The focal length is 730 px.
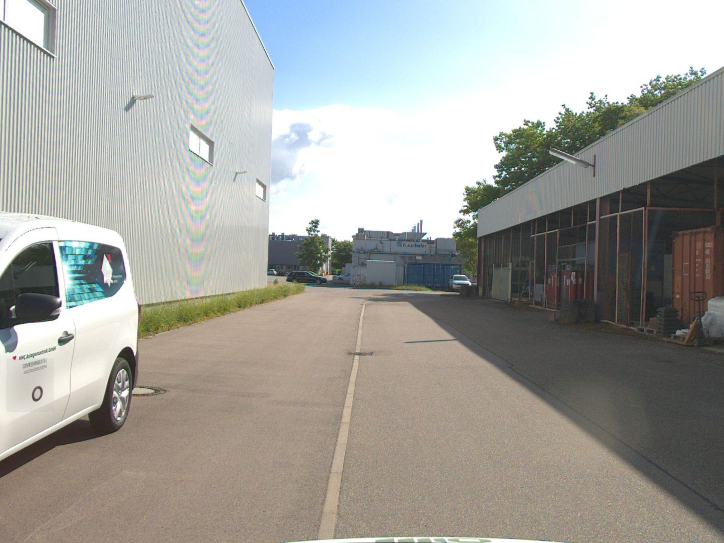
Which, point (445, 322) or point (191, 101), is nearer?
point (445, 322)

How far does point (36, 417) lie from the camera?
5002mm

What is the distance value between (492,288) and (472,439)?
1523 inches

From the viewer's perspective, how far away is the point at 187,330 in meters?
17.4

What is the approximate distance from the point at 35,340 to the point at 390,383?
20.5 feet

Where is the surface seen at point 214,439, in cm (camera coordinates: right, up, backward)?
(-133, -145, -670)

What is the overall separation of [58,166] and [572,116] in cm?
4997

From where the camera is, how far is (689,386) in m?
9.77

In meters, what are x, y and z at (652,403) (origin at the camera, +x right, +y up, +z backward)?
(3.41, -1.48, -8.44)

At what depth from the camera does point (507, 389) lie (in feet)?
31.5

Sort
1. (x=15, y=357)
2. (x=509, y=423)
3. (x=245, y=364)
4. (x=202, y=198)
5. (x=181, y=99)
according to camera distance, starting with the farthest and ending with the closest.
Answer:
1. (x=202, y=198)
2. (x=181, y=99)
3. (x=245, y=364)
4. (x=509, y=423)
5. (x=15, y=357)

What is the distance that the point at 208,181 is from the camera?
31.5m

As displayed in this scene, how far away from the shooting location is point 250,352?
13.7m

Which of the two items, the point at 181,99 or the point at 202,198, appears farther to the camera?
the point at 202,198

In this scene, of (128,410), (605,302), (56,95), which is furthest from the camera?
(605,302)

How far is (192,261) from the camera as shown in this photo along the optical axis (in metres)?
29.0

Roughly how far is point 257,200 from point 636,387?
37.0m

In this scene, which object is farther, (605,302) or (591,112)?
(591,112)

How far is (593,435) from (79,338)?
14.8 feet

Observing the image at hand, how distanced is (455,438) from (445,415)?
112cm

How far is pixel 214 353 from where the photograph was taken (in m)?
13.2

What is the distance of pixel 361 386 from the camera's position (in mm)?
10221

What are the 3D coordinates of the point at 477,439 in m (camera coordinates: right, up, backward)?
(1.06, -1.47, -6.69)
